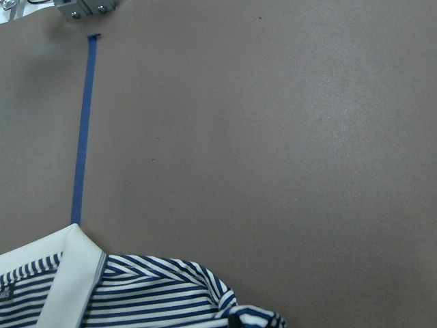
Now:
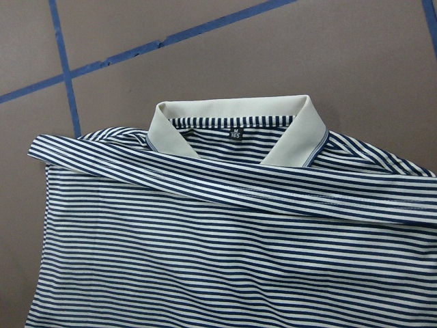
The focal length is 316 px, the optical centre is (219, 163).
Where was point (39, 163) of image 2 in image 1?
out of view
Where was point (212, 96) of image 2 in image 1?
out of view
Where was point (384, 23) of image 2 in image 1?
out of view
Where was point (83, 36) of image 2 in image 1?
out of view
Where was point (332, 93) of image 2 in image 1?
out of view
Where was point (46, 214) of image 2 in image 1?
out of view
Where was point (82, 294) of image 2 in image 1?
out of view
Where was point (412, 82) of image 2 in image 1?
out of view
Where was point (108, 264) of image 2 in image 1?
out of view
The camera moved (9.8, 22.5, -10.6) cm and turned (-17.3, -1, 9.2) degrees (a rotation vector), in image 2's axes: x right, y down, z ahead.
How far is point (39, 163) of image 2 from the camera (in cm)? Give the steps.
In image 1: out of view, so can't triangulate
Depth by eye ≈ 39.6 cm
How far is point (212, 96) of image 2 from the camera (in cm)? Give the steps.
In image 1: out of view, so can't triangulate
Depth by eye ≈ 34.2 cm
